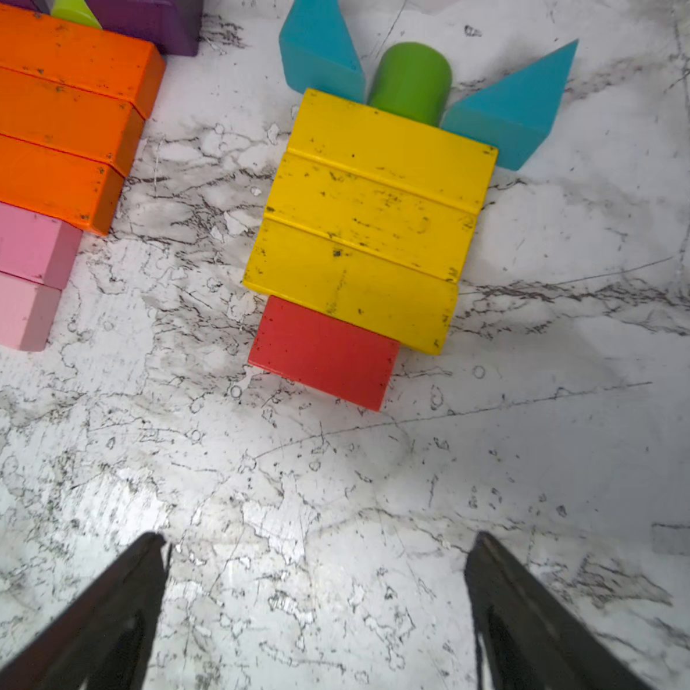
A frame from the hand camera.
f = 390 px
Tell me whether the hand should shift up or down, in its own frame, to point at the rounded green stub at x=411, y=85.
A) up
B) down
A
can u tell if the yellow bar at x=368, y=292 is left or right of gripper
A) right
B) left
A
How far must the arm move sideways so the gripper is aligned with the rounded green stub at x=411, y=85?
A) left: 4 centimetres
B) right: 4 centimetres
B
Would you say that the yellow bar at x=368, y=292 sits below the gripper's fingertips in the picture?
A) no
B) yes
A
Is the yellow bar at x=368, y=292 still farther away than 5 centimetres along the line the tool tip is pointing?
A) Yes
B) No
A
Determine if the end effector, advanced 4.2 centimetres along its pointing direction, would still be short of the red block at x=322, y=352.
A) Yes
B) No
A
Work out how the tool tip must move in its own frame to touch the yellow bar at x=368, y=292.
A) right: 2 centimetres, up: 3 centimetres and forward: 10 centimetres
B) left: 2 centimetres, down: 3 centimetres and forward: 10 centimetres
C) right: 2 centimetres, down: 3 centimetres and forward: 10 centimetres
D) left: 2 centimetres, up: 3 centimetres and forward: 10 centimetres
A
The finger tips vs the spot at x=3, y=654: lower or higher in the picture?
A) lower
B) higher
B
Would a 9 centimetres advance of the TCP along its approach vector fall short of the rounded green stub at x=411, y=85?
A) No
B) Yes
B
